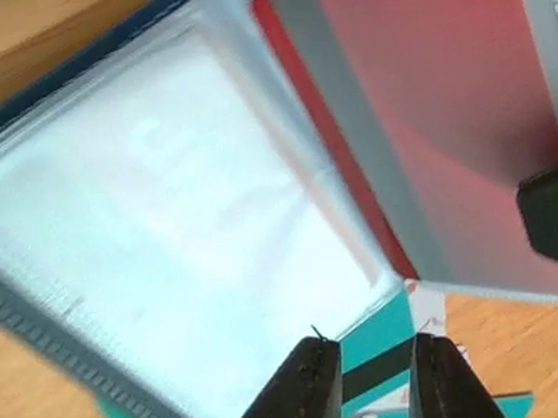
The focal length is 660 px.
(1) Find the real distance, not the image one, between point <483, 4> and point <395, 79>. [inches] Tell me briefly.
Solution: Point <483, 4> and point <395, 79> are 1 in apart.
(2) Find the real distance, not the image one, between point <431, 375> and point <37, 123>. [inches] Tell me briefly.
Solution: Point <431, 375> and point <37, 123> are 3 in apart.
(3) Find the real distance, not the image one, between point <473, 264> and point <194, 397>. [inches] Tell me briefly.
Solution: Point <473, 264> and point <194, 397> are 3 in apart.
(4) What distance is point <395, 79> from the camera at in inches? Tell me briefly.
Solution: Looking through the camera, point <395, 79> is about 5 in away.
(5) For this image, determine the depth of point <483, 4>. [inches] Tell me briefly.
Solution: In camera coordinates, point <483, 4> has a depth of 4 in.
(6) Point <392, 67> and point <431, 375>: which of them is farther from the lens? Use a full sentence.
Solution: In terms of distance to the camera, between point <392, 67> and point <431, 375> the larger belongs to point <392, 67>.
(7) Give the depth of point <473, 264> relative to the camera. [inches] Answer in a sentence.
Solution: The distance between the camera and point <473, 264> comes out to 6 in.
(8) I need to know which of point <37, 123> and point <194, 397> is farther from the camera. Use a full sentence.
Solution: When point <37, 123> and point <194, 397> are compared by camera distance, the farther is point <194, 397>.
